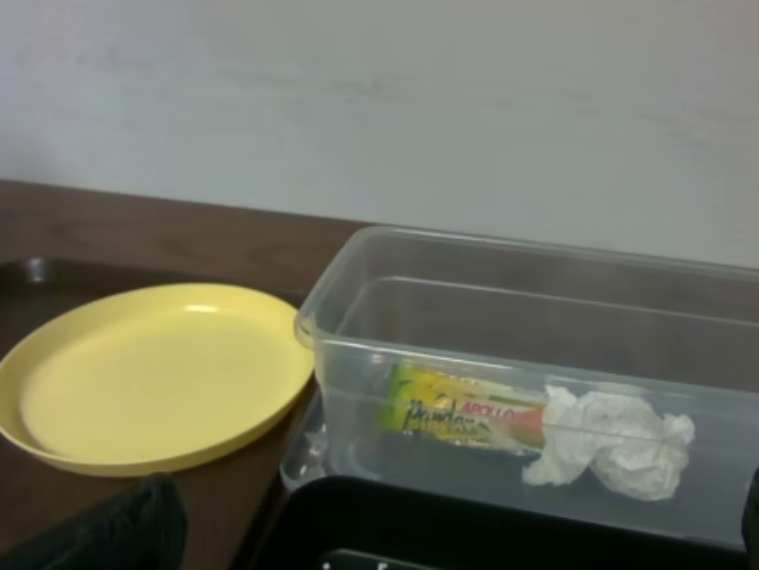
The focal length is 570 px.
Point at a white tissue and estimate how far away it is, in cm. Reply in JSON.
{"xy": [607, 435], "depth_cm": 26.0}
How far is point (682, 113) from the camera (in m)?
0.538
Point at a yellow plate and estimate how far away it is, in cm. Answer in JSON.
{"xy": [160, 376], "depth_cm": 36.6}
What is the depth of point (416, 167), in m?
0.592
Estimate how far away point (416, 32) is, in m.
0.531
